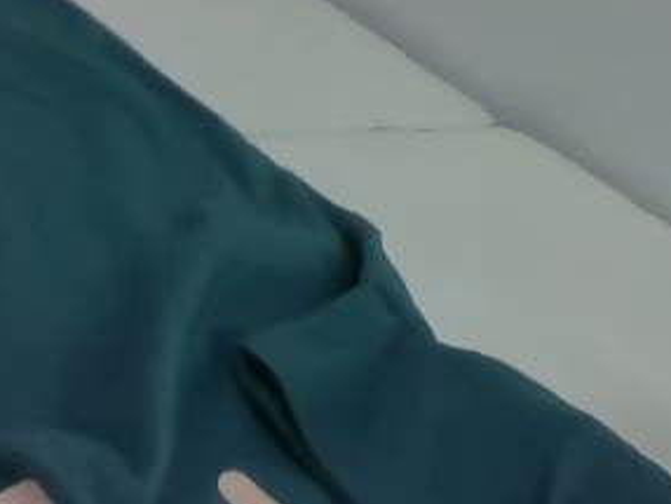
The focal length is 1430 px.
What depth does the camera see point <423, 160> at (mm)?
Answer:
753 millimetres
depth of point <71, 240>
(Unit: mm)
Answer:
481 millimetres
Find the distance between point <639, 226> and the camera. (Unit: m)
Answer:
0.829 metres
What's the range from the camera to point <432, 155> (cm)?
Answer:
77.0 centimetres
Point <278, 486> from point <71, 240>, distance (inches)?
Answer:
4.8 inches
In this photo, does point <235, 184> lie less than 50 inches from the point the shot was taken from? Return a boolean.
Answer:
true
